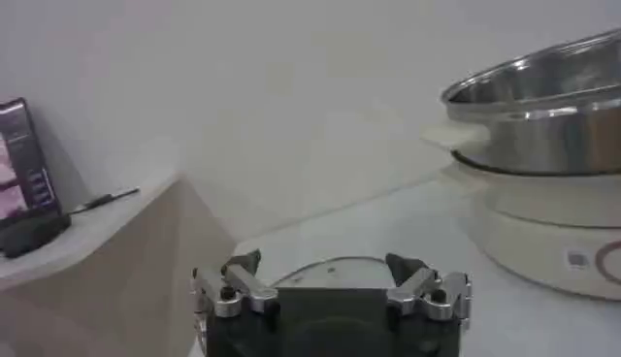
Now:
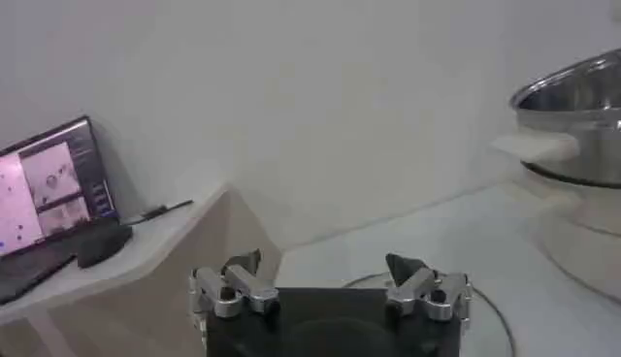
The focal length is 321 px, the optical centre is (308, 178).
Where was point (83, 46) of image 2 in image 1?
[16, 21]
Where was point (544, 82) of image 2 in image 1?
[474, 80]
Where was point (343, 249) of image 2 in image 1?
[294, 239]
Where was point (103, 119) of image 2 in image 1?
[42, 103]
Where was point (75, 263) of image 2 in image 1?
[2, 254]
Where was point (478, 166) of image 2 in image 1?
[425, 159]
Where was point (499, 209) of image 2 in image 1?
[440, 199]
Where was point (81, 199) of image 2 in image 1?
[16, 188]
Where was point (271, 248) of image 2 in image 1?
[226, 239]
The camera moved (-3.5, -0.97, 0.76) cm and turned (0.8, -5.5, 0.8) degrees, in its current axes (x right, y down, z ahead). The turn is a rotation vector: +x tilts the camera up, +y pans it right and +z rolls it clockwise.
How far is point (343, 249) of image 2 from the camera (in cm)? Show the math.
In image 1: (294, 239)
Lens distortion: small
With the camera's turn undone = (294, 239) rotated by (-0.8, 5.5, -0.8) degrees = (326, 244)
Disparity in x = 326 - 343 = -17 px
Pixels from centre = 326 - 308 = 18 px
Depth = (focal length · move right - pixels from centre · move ahead) / disparity = (321 · (-3.5) - 18 · 0.76) / (-17) = (-1123.5 - 13.68) / (-17) = -1137.18 / (-17) = 66.9 cm
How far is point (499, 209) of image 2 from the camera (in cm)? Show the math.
In image 1: (440, 199)
Lens distortion: small
With the camera's turn undone = (440, 199) rotated by (-0.8, 5.5, -0.8) degrees = (478, 202)
Disparity in x = 478 - 499 = -21 px
Pixels from centre = 478 - 308 = 170 px
Depth = (focal length · move right - pixels from centre · move ahead) / disparity = (321 · (-3.5) - 170 · 0.76) / (-21) = (-1123.5 - 129.2) / (-21) = -1252.7 / (-21) = 59.7 cm
